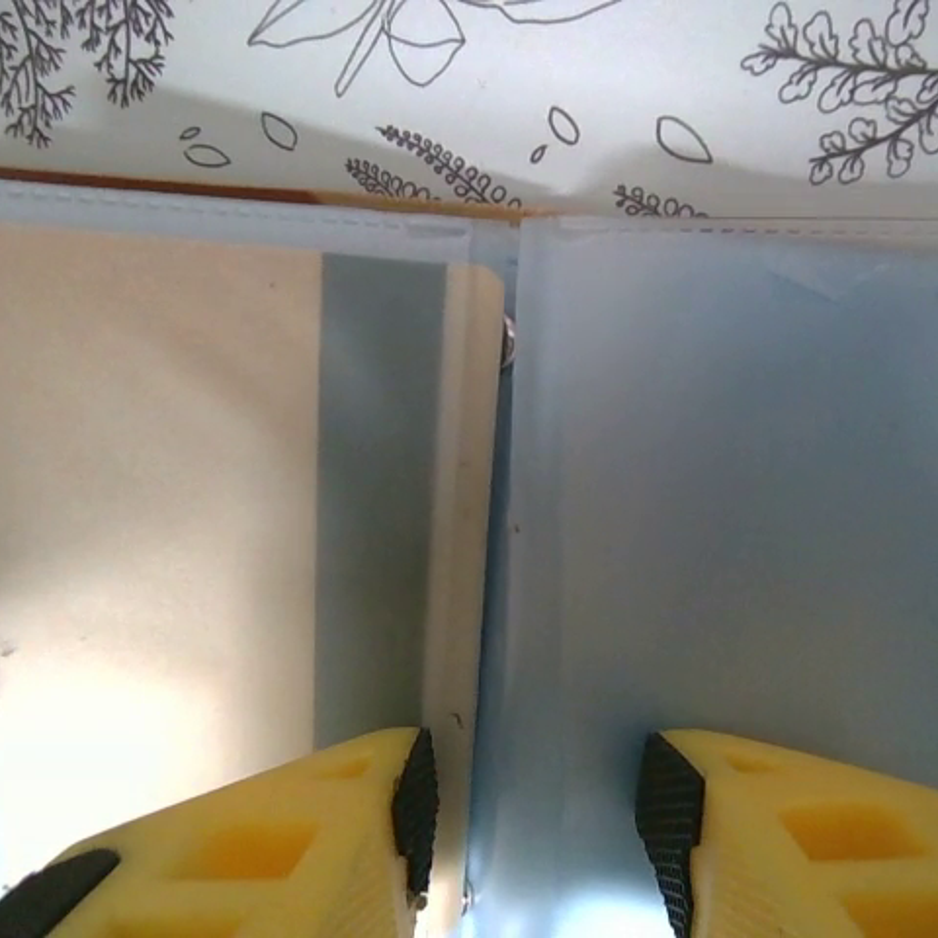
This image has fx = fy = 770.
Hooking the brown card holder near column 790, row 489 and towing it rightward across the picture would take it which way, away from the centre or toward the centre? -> away from the centre
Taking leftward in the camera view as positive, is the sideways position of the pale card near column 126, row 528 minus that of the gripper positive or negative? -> positive
